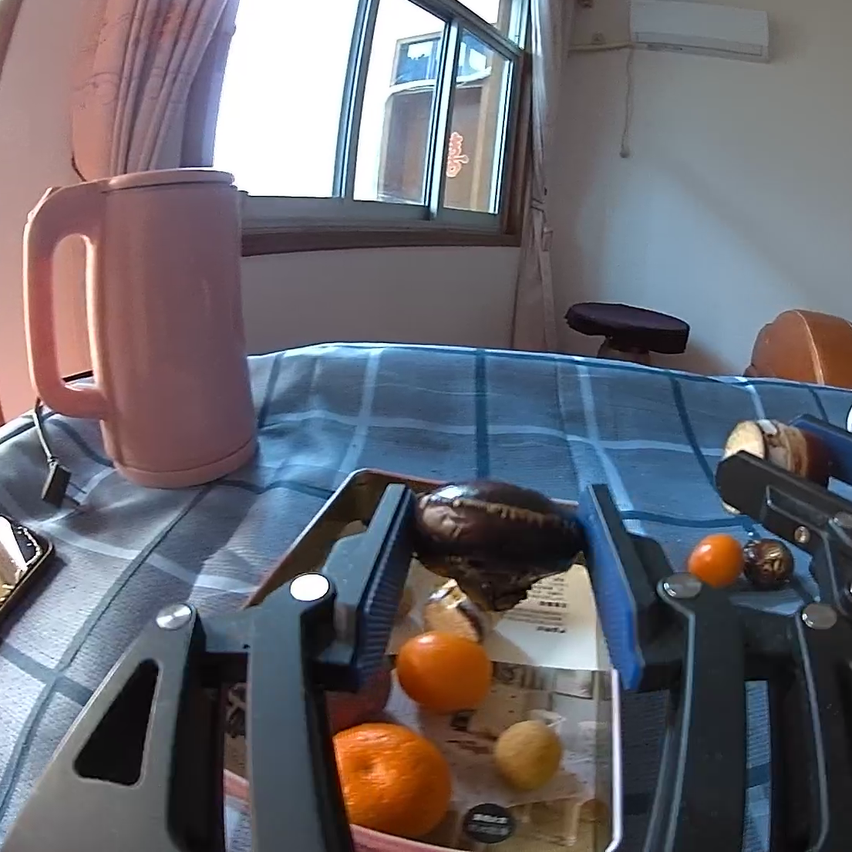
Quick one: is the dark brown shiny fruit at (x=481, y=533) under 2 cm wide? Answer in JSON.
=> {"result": false}
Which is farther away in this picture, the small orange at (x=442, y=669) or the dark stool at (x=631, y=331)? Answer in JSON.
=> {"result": "dark stool"}
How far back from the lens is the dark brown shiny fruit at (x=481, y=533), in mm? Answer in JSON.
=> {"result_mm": 97}
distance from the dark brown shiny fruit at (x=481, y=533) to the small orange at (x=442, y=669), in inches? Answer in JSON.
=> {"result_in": 4.1}
